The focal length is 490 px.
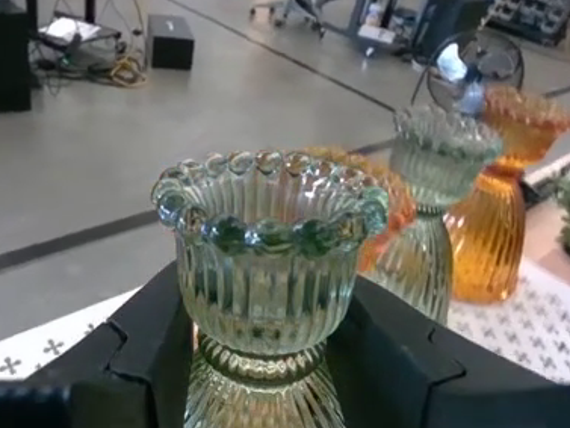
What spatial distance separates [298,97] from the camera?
10.273 ft

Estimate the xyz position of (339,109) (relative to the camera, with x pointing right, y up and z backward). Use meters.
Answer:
(0.327, 0.650, -3.104)

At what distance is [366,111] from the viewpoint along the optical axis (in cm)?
320.4

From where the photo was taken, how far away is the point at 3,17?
193.7 centimetres

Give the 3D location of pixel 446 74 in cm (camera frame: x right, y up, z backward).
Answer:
(103.5, 90.7, -333.1)

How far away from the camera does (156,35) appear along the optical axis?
2977 mm

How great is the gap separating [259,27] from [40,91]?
2.326 metres

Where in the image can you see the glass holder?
(268, 268)

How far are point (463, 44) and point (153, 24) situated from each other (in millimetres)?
2059

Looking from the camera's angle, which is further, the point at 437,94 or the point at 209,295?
the point at 437,94

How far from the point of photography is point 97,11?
11.133 ft

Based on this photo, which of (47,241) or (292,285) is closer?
(292,285)

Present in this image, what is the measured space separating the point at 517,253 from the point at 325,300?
0.205 m

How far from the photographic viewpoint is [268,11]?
4.733m

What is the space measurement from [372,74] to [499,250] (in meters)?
3.762

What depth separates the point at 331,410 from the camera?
0.306 ft

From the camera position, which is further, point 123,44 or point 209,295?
point 123,44

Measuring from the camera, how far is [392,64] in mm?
4147
